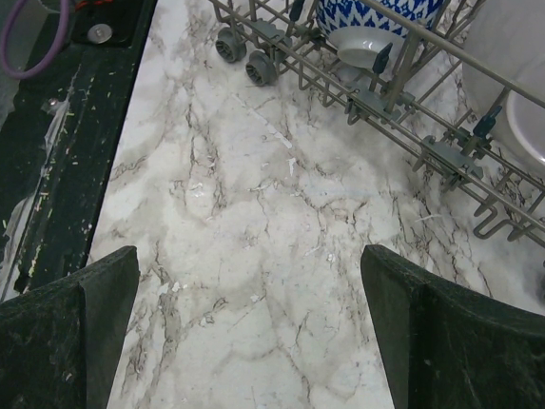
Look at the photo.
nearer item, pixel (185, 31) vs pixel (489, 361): pixel (489, 361)
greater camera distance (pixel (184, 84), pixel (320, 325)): pixel (184, 84)
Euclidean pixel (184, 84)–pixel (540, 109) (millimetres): 319
